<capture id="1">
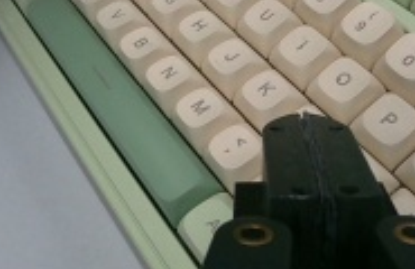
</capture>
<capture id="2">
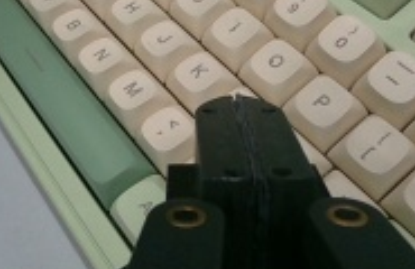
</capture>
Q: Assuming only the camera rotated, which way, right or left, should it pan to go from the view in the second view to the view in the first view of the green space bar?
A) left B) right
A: A
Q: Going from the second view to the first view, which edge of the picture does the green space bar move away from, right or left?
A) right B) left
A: B
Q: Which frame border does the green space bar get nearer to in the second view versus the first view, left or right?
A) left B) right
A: A
